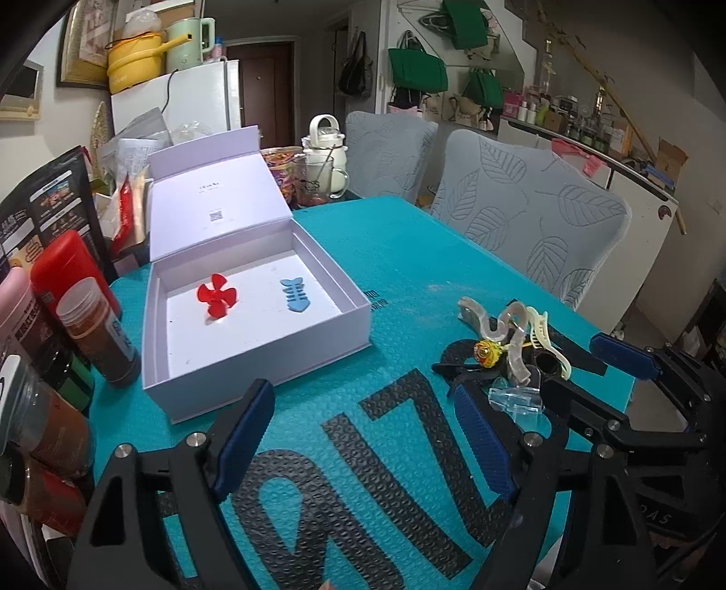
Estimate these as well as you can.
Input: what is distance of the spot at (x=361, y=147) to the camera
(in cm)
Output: Approx. 88.7 centimetres.
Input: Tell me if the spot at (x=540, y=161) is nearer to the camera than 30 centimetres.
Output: No.
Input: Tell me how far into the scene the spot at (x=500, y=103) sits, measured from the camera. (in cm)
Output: Approx. 171.1 centimetres.
